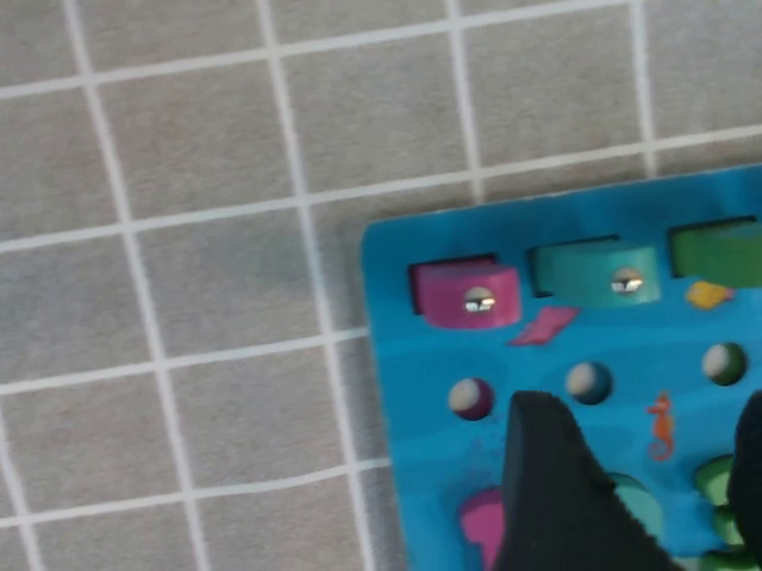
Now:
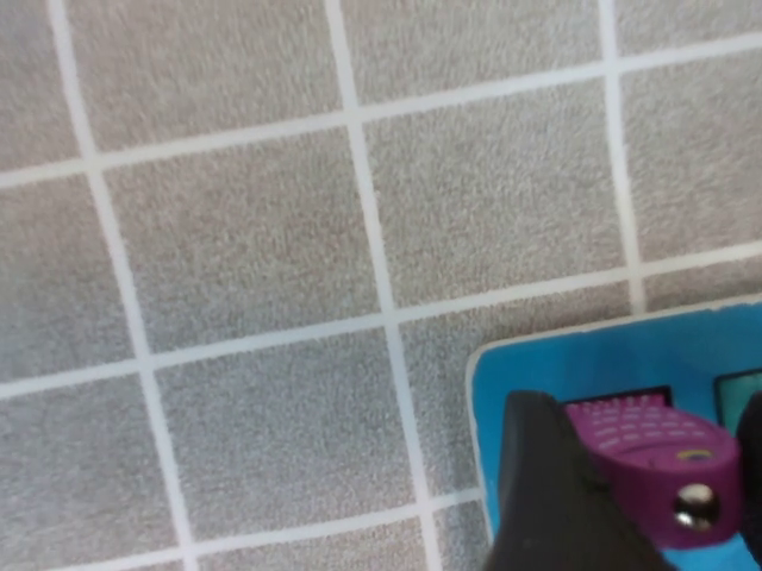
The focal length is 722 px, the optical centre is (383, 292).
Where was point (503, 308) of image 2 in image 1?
[383, 197]
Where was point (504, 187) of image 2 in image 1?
[383, 109]
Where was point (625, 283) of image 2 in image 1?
[469, 182]
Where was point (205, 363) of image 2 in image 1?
[170, 229]
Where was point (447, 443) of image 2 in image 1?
[344, 293]
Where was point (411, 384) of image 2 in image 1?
[318, 250]
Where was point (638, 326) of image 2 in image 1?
[478, 212]
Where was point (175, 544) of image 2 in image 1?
[152, 359]
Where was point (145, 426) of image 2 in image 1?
[128, 273]
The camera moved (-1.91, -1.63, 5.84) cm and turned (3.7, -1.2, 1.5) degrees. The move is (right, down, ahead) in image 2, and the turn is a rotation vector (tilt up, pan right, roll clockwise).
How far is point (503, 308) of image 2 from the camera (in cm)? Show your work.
In image 1: (383, 197)
Lens distortion: small
With the camera's turn undone = (383, 197) rotated by (-3.7, 1.2, -1.5) degrees = (396, 244)
Disparity in x = 396 - 503 = -107 px
Pixels from centre = 396 - 383 = 13 px
Depth = (focal length · move right - pixels from centre · move ahead) / disparity = (722 · (-1.91) - 13 · 5.84) / (-107) = (-1379.02 - 75.92) / (-107) = -1454.94 / (-107) = 13.6 cm
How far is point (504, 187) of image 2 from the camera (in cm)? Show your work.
In image 1: (383, 109)
Lens distortion: small
With the camera's turn undone = (383, 109) rotated by (-3.7, 1.2, -1.5) degrees = (394, 158)
Disparity in x = 394 - 504 = -110 px
Pixels from centre = 394 - 383 = 11 px
Depth = (focal length · move right - pixels from centre · move ahead) / disparity = (722 · (-1.91) - 11 · 5.84) / (-110) = (-1379.02 - 64.24) / (-110) = -1443.26 / (-110) = 13.1 cm
